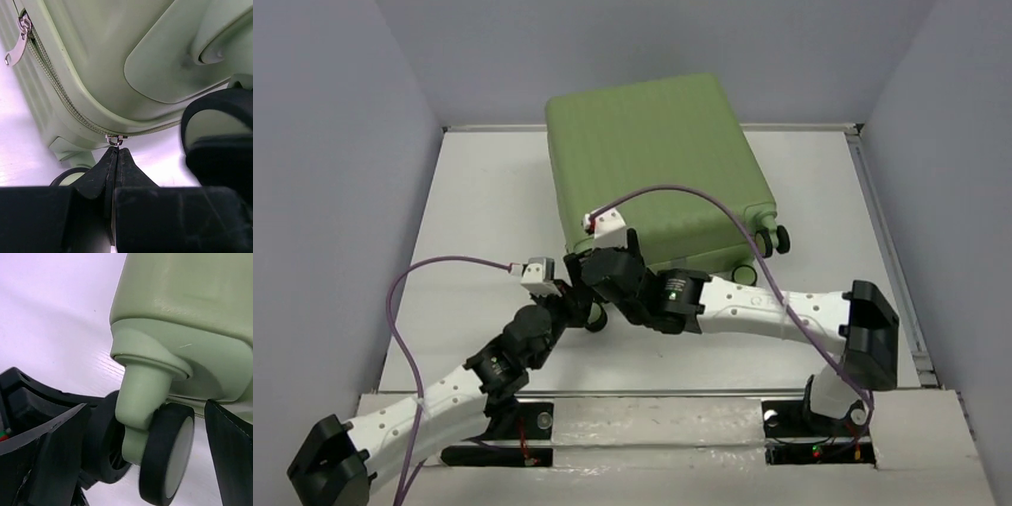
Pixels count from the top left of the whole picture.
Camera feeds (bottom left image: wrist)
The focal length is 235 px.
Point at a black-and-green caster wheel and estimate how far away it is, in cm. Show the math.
Position in the image: (169, 455)
Edge pixels: (154, 504), (178, 404)
Size in the image = √((178 − 154)² + (504 − 404)²) = 103 px
Physical size ≈ 5.4 cm
Distance = focal length × physical size / size in the image = 235 × 5.4 / 103 = 12.3 cm
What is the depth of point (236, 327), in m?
0.110
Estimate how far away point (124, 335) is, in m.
0.121
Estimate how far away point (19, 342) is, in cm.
37.3
